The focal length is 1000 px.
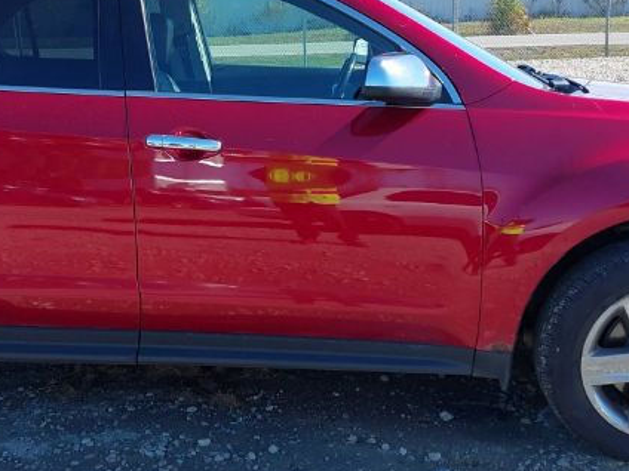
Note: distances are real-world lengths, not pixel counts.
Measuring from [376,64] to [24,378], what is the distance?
86.9 inches

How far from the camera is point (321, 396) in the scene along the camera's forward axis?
431cm

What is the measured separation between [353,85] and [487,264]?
80 cm

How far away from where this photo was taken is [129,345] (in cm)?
378

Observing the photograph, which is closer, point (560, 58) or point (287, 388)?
point (287, 388)

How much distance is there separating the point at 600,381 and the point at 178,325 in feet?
5.02

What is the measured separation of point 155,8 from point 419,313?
1.51 m

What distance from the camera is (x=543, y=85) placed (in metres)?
4.02

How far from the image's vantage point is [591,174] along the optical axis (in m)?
3.54

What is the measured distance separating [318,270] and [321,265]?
2 centimetres

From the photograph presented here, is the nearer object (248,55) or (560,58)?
(248,55)

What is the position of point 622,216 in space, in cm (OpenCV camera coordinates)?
(105, -6, 356)

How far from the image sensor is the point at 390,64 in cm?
348

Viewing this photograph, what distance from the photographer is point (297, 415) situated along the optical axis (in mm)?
4110

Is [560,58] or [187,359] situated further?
[560,58]

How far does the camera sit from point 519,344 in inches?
155

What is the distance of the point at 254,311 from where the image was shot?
3.69 m

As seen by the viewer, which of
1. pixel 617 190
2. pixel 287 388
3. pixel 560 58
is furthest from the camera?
pixel 560 58

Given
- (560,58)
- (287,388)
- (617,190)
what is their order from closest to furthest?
(617,190), (287,388), (560,58)

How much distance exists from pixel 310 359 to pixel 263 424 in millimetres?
475

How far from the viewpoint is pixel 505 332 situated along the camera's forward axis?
12.0 ft

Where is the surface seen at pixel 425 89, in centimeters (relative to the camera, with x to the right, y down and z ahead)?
(38, -51, 352)

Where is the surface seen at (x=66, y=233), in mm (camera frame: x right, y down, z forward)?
(-916, -8, 3629)
